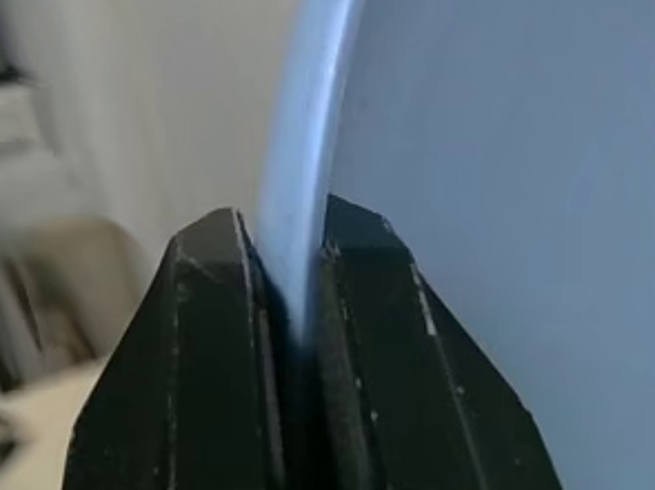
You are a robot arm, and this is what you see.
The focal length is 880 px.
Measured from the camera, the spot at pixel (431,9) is 12 centimeters away.
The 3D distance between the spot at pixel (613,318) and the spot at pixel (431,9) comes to 7 centimeters.
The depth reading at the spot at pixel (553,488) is 7 centimeters.
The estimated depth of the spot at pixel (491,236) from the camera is 13 centimeters.
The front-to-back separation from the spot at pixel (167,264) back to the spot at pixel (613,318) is 8 centimeters.
